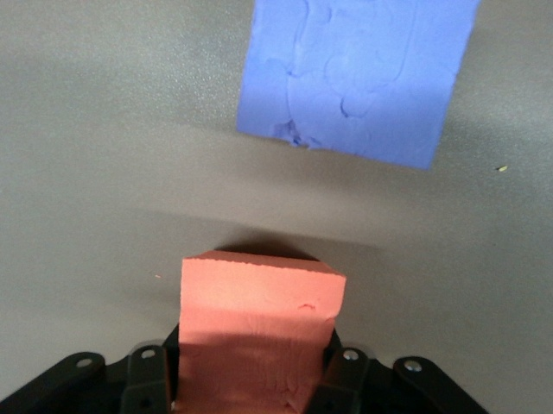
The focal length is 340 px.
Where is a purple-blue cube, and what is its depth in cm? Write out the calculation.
Location: (359, 78)
Opposite edges: (248, 48), (453, 85)
Apparent size = √((453 - 248)² + (85 - 48)²) = 208 px
Actual size ≈ 6.1 cm
Distance = focal length × actual size / apparent size = 340 × 6.1 / 208 = 10.0 cm
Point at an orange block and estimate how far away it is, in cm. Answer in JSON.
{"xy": [258, 332], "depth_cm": 11.5}
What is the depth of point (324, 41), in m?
0.095
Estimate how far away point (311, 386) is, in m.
0.118
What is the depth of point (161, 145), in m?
0.166
